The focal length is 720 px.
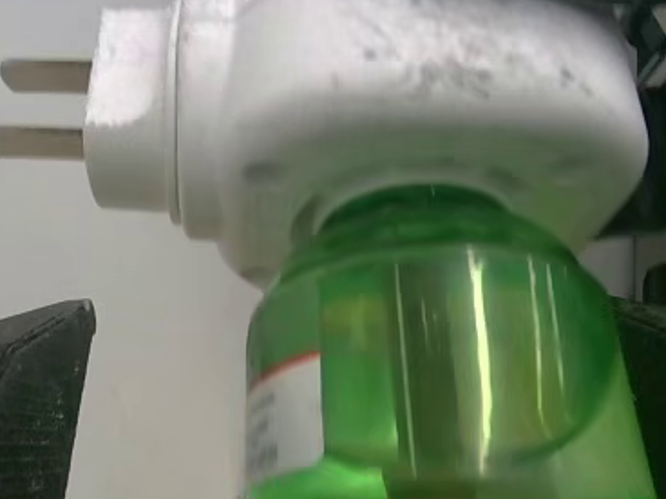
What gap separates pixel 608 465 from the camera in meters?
0.068

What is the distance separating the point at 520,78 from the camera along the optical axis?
71 millimetres

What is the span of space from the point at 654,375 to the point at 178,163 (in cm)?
5.8

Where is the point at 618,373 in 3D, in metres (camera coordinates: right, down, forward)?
(0.029, 0.013, 0.075)

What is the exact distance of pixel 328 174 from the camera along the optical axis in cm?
7.9

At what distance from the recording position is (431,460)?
0.065m

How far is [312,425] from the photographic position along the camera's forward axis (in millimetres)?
68

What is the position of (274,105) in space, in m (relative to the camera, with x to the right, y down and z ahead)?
(-0.006, -0.014, 0.072)

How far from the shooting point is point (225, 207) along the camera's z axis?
8.3cm

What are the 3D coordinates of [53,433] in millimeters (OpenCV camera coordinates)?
(-32, 21, 80)

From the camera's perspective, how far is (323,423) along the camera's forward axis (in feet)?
0.223

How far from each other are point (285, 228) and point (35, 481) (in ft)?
0.131

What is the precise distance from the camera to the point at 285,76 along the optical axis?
7.1 centimetres

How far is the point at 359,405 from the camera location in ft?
0.220

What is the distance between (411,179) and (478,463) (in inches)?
1.20

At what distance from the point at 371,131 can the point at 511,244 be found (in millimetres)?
18

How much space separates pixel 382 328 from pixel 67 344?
0.040 meters

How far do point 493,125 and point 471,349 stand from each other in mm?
23
